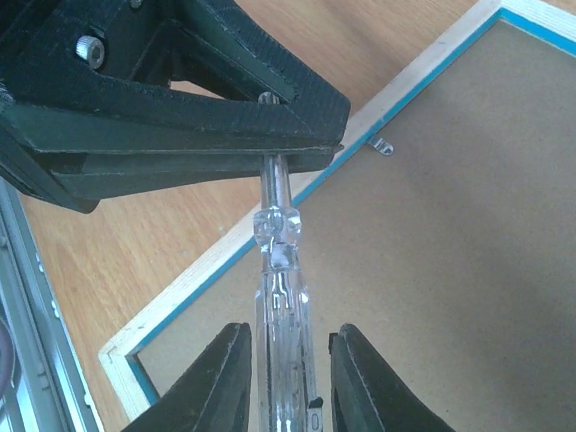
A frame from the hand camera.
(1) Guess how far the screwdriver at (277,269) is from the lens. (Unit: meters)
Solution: 0.10 m
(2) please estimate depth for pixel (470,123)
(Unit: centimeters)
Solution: 22 cm
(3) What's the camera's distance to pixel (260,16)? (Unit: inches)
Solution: 12 in
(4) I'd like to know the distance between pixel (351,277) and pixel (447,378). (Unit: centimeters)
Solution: 7 cm
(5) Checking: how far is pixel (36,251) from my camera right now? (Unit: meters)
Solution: 0.30 m
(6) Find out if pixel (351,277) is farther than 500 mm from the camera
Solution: no
